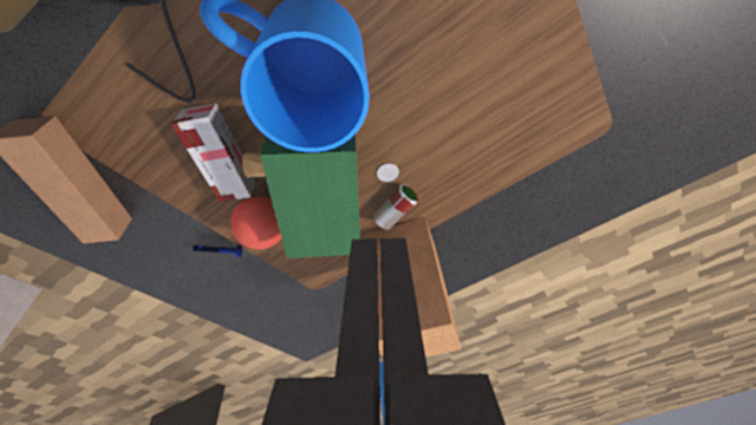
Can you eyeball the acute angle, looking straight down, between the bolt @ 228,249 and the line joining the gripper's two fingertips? 12°
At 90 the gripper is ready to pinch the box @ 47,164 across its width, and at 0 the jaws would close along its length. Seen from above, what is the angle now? 87°
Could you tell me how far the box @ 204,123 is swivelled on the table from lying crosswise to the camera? 81°
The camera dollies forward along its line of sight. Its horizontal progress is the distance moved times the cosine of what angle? 47°
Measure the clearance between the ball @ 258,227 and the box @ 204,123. 6 mm
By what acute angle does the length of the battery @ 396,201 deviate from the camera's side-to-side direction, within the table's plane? 53°
